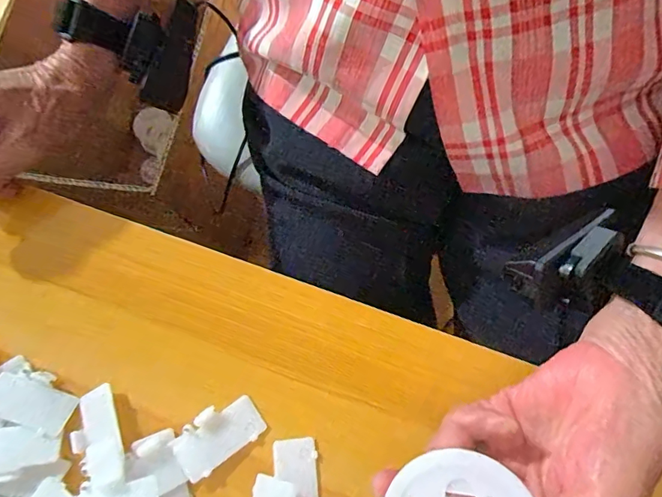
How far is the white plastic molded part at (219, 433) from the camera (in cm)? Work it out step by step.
Edge pixels: (178, 463), (254, 406)
Actual span ≈ 5.3 cm
Span in the image = √((254 − 178)² + (463 − 406)²) = 95 px
Focal length ≈ 470 px
Depth = focal length × actual span / span in the image = 470 × 5.3 / 95 = 26.2 cm
